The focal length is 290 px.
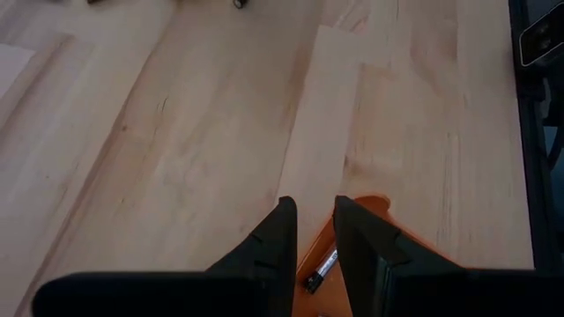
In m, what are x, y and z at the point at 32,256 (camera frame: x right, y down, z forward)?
(-0.166, 0.063, 0.186)

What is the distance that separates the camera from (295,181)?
0.218 m

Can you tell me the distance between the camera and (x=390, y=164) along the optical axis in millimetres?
229

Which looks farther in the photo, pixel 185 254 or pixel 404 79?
pixel 404 79

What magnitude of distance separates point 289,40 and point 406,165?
155 millimetres

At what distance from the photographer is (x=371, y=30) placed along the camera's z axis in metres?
0.279

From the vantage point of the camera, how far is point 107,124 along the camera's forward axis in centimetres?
22.3

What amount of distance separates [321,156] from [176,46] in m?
0.163

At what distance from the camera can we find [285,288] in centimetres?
7.0

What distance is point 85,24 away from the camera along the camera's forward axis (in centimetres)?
25.7

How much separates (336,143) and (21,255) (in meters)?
0.233

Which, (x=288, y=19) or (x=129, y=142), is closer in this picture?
(x=129, y=142)

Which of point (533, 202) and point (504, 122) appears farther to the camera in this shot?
point (504, 122)

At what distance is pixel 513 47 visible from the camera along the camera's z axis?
0.284 meters

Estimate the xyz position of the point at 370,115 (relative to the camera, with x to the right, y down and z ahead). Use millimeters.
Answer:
(74, -39, 244)

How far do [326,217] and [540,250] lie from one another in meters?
0.163

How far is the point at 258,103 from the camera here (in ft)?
0.788
